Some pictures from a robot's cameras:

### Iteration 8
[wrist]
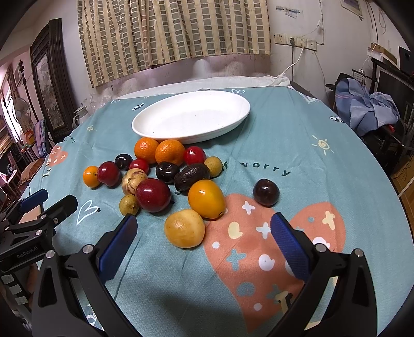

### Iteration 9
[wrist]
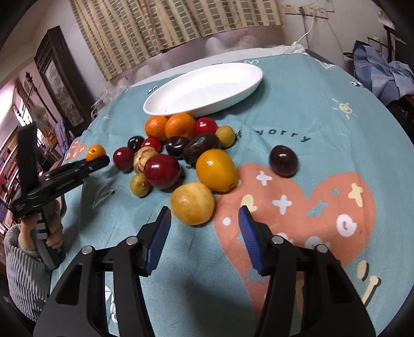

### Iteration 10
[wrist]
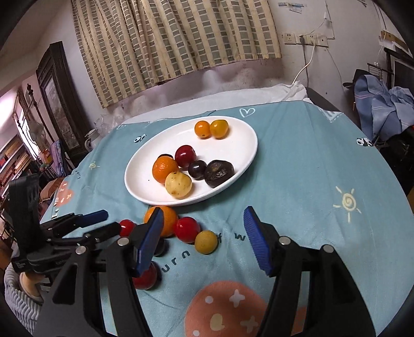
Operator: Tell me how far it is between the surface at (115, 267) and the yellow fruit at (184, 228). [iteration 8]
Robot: 74 mm

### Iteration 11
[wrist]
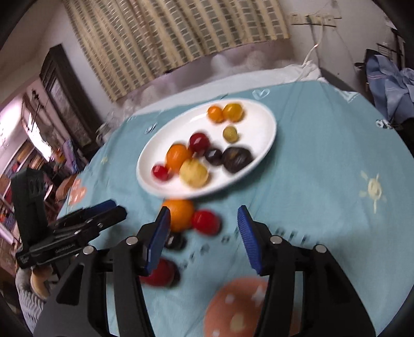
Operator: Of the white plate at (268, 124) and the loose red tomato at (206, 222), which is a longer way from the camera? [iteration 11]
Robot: the white plate
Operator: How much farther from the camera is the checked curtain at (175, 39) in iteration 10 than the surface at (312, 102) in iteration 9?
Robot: 527 mm
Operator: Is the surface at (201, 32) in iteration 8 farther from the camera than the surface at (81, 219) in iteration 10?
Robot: yes
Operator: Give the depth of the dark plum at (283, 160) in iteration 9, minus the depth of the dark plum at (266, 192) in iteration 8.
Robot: -26 mm
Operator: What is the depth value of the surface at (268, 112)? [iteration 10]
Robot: 350 mm
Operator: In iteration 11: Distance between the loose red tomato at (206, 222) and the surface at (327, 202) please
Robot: 134 mm
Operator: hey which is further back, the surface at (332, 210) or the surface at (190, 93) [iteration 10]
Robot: the surface at (190, 93)
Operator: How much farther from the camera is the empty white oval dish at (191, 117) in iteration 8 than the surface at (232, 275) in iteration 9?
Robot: 257 mm
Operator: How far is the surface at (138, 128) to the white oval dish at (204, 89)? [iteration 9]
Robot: 172 mm
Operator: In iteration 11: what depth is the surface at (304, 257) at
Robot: 62 mm
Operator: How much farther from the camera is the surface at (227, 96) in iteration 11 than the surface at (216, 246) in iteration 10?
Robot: 248 mm
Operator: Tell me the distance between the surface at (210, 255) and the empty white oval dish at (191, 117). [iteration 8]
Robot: 301 mm
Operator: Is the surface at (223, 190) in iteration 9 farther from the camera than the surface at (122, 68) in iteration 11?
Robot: no
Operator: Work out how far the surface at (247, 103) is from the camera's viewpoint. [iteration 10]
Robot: 448 mm
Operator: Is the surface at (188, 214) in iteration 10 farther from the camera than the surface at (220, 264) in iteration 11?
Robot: yes
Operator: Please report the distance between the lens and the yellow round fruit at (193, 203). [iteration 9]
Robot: 126 mm
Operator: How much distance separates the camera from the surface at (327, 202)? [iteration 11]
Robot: 127 mm
